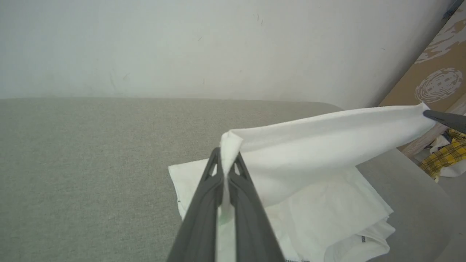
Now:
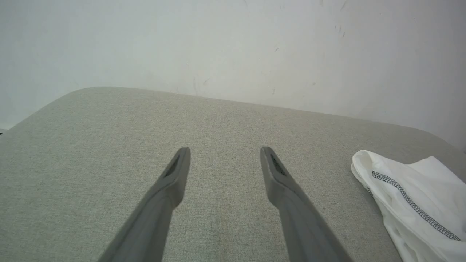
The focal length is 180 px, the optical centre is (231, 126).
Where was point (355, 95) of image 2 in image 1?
[277, 78]
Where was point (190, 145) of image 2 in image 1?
[117, 169]
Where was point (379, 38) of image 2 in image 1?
[293, 26]
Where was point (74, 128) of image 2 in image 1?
out of view
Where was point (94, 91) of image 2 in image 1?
out of view
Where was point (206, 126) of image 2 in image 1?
[134, 141]
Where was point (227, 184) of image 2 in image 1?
[165, 205]
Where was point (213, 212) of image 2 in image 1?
[154, 240]
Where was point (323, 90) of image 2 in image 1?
[250, 76]
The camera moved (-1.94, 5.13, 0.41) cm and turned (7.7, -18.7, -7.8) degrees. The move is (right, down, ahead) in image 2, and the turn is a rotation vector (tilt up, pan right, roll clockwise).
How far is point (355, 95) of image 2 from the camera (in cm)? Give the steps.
In image 1: (277, 78)
Lens distortion: small
Corrected for the turn = (277, 78) rotated by (-7.7, 18.7, 7.8) degrees = (351, 110)
Disparity in y = 110 − 95 = 15 px
Pixels from centre = 110 − 126 = -16 px
Depth = (focal length × move down − pixels from centre × move ahead) ÷ disparity = (180 × 5.13 − (-16) × 0.41) ÷ 15 = (923.4 − (-6.56)) ÷ 15 = 929.96 ÷ 15 = 62.0 cm
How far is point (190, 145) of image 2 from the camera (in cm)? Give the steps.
In image 1: (117, 169)
Lens distortion: small
Corrected for the turn = (117, 169) rotated by (-7.7, 18.7, 7.8) degrees = (179, 177)
Disparity in y = 177 − 145 = 32 px
Pixels from centre = 177 − 126 = 51 px
Depth = (focal length × move down − pixels from centre × move ahead) ÷ disparity = (180 × 5.13 − 51 × 0.41) ÷ 32 = (923.4 − 20.91) ÷ 32 = 902.49 ÷ 32 = 28.2 cm
